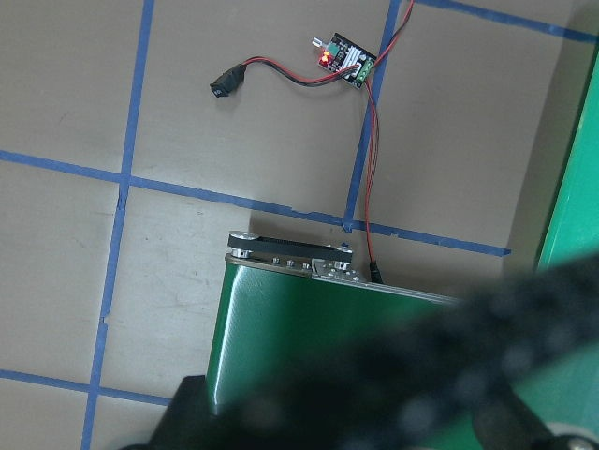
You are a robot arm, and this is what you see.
Pixel (447,229) lies at roughly 0.474 m from the camera.
From where the picture was taken, pixel (130,342) is about 0.479 m away.
The range from the camera to pixel (358,68) is 0.437 m.
Pixel (576,184) has a depth from the camera of 0.471 m.
The camera is separated from pixel (113,210) by 0.458 m.
